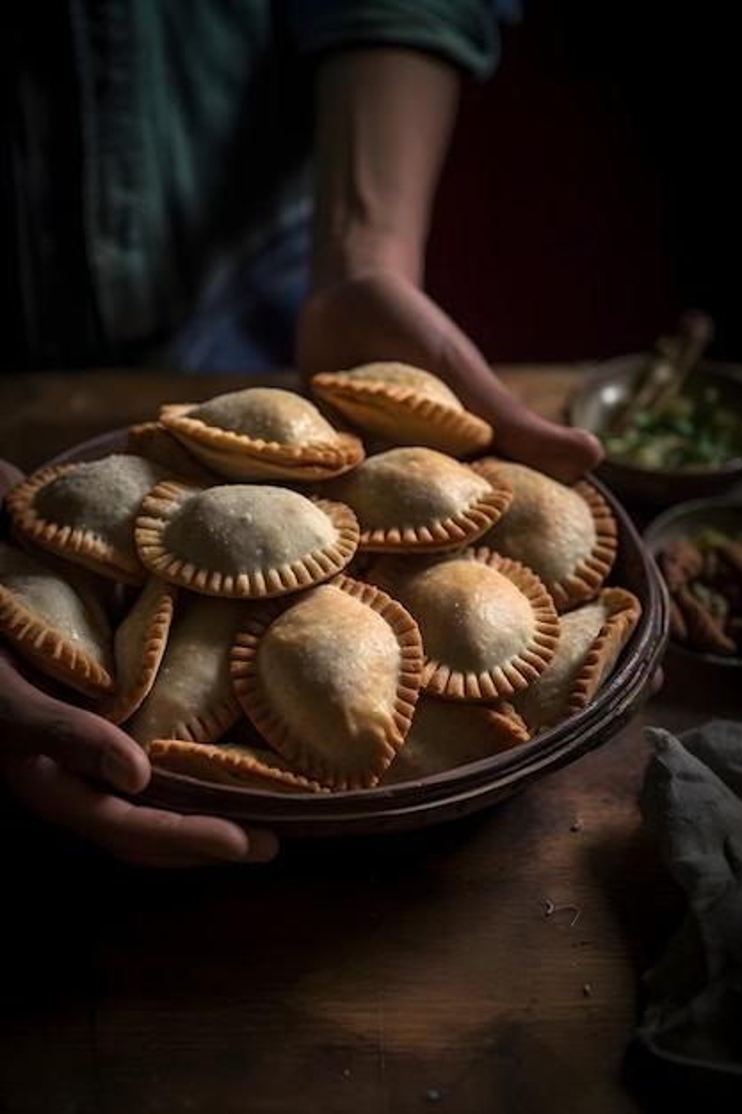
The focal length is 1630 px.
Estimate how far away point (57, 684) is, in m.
0.727
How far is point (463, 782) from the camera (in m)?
0.681
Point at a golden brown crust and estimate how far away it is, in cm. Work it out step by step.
Location: (242, 538)
Edge pixels: (136, 532), (356, 543)
Apparent size = √((356 - 136)² + (543 - 532)²) = 220 px
Real size ≈ 10.0 cm
Distance from the camera = focal length · real size / apparent size = 1630 · 10.0 / 220 = 74.1 cm
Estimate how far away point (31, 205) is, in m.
0.973
